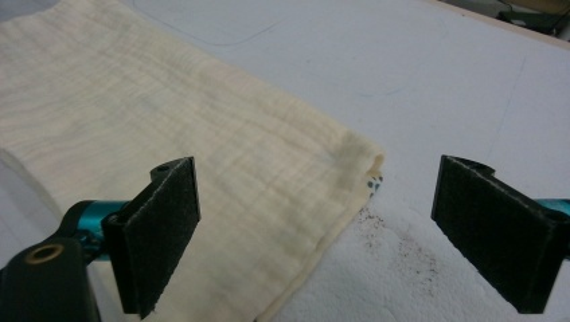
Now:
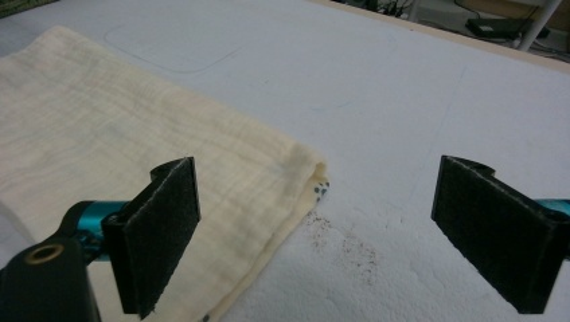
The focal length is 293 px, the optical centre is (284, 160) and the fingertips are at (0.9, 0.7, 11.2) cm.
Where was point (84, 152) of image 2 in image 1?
[115, 124]
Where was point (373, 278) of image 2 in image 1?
[434, 288]
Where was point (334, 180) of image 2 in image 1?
[387, 174]
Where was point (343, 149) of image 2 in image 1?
[397, 141]
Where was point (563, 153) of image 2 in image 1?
out of view
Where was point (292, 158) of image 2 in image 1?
[344, 147]
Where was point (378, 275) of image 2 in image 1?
[440, 286]
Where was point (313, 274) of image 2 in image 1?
[368, 279]
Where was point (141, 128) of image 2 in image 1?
[177, 102]
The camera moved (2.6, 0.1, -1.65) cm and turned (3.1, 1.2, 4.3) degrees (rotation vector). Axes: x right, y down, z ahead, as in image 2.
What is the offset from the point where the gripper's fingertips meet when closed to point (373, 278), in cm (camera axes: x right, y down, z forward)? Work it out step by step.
In image 1: (434, 288)
Lens distortion: small
Corrected for the turn = (434, 288) rotated by (-3.1, -1.2, -4.3) degrees = (440, 294)
Disparity in x = 440 - 373 = 67 px
Pixels from centre = 440 - 284 = 156 px
Depth = (focal length · move right - pixels from centre · move ahead) / disparity = (293 · 2.6 - 156 · (-1.65)) / 67 = (761.8 - (-257.4)) / 67 = 1019.2 / 67 = 15.2 cm
Right of the camera = (x - centre x) · depth / focal length = (373 - 284) · 15.2 / 293 = 4.6 cm
Down from the camera = (y - centre y) · depth / focal length = (278 - 160) · 15.2 / 293 = 6.1 cm
Offset = (right, down, depth) - fingertips = (4.6, 6.1, 15.2) - (0.9, 0.7, 11.2) = (3.7, 5.4, 4.0) cm
Would closing now pinch that exact spot? no
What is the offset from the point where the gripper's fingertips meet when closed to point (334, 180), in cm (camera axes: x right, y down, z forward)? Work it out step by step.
In image 1: (387, 174)
Lens distortion: small
Corrected for the turn = (387, 174) rotated by (-3.1, -1.2, -4.3) degrees = (382, 182)
Disparity in x = 382 - 334 = 48 px
Pixels from centre = 382 - 284 = 98 px
Depth = (focal length · move right - pixels from centre · move ahead) / disparity = (293 · 2.6 - 98 · (-1.65)) / 48 = (761.8 - (-161.7)) / 48 = 923.5 / 48 = 19.2 cm
Right of the camera = (x - centre x) · depth / focal length = (334 - 284) · 19.2 / 293 = 3.3 cm
Down from the camera = (y - centre y) · depth / focal length = (180 - 160) · 19.2 / 293 = 1.3 cm
Offset = (right, down, depth) - fingertips = (3.3, 1.3, 19.2) - (0.9, 0.7, 11.2) = (2.4, 0.6, 8.0) cm
Would closing now pinch that exact spot? no
